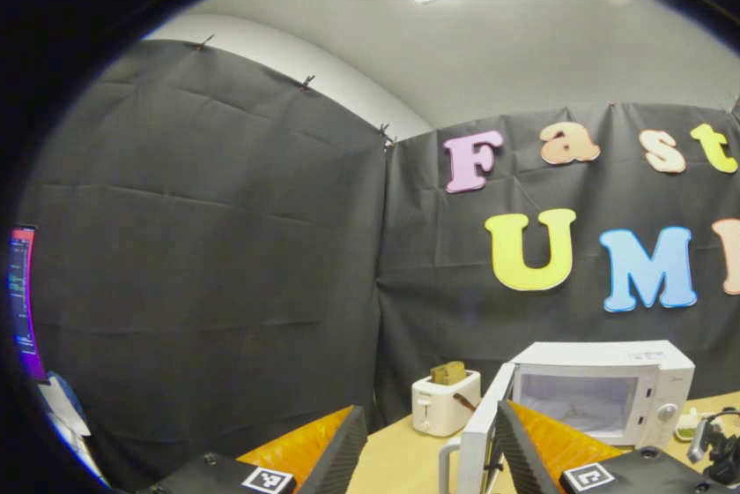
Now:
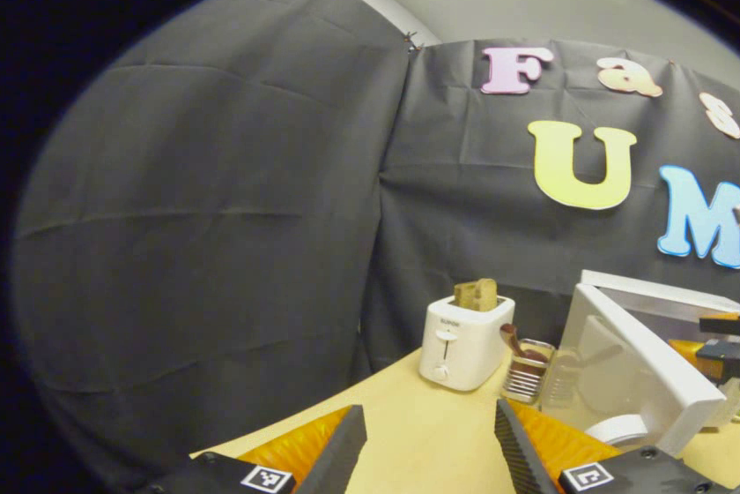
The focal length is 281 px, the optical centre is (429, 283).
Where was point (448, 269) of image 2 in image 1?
[437, 351]
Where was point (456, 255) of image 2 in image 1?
[441, 340]
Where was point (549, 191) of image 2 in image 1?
[506, 281]
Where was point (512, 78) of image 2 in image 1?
[470, 173]
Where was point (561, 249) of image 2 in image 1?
[522, 325]
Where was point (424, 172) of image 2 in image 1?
[409, 274]
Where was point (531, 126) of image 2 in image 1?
[487, 223]
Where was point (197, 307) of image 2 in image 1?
[252, 389]
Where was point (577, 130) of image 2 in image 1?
[524, 219]
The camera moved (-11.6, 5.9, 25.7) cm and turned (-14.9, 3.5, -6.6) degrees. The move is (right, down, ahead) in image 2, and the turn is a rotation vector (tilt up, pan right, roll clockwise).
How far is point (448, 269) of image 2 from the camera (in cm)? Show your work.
Match in image 1: (437, 351)
Lens distortion: too large to triangulate
Depth by eye: about 87.9 cm
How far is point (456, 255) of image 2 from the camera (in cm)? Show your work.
Match in image 1: (441, 340)
Lens distortion: too large to triangulate
Depth by eye: about 86.1 cm
